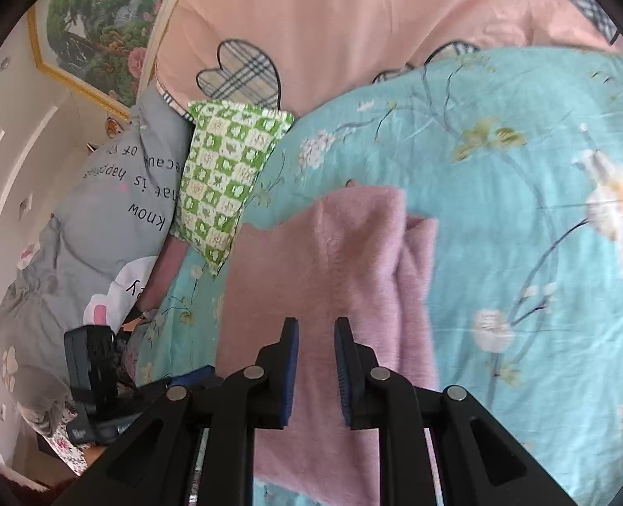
The grey printed pillow located at (103,235) lies at roughly 16.0in from the camera.
The point at (308,358) lies at roughly 6.9in from the camera.
The point at (446,203) lies at roughly 7.8in from the camera.
The point at (362,373) lies at roughly 3.2in from the camera.
The point at (118,209) lies at roughly 17.1in from the camera.
The point at (379,299) lies at roughly 6.2in from the camera.
The Euclidean distance from the point at (488,197) to the grey printed pillow located at (103,235) measures 25.0in.
The point at (106,197) appears at a camera distance of 16.6in.
